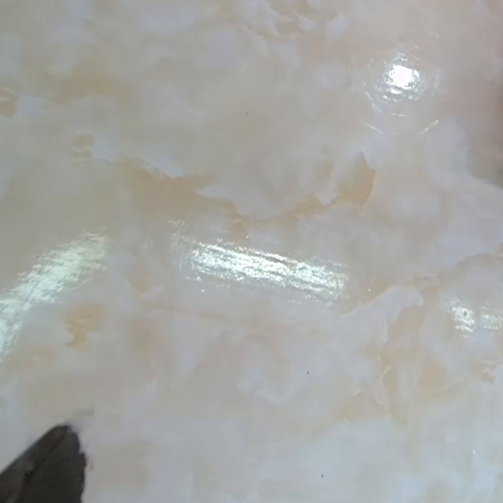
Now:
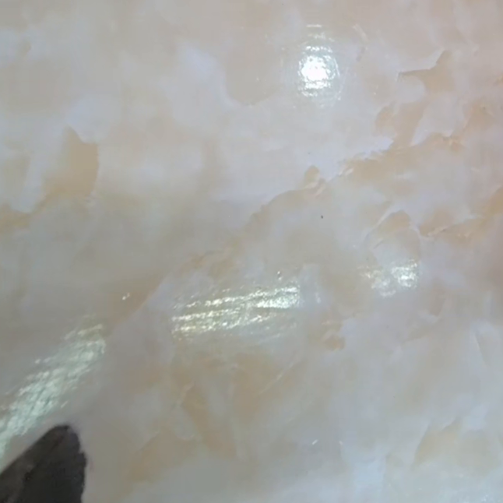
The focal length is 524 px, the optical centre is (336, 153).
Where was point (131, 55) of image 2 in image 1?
[412, 112]
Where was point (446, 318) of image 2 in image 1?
out of view
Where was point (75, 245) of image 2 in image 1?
[346, 239]
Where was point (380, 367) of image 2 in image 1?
out of view
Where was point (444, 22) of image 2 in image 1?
out of view
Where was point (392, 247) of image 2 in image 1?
out of view
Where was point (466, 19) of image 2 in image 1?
out of view
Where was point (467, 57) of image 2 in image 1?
out of view
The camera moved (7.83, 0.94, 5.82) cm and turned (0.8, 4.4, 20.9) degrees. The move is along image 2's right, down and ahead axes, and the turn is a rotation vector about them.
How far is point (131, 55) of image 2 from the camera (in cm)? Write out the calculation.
Match in image 1: (412, 112)
Lens distortion: small, but non-square pixels can throw off triangulation
Estimated depth ≈ 17.9 cm
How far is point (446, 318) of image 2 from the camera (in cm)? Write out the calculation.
Match in image 1: out of view, so can't triangulate
Estimated depth ≈ 19.0 cm
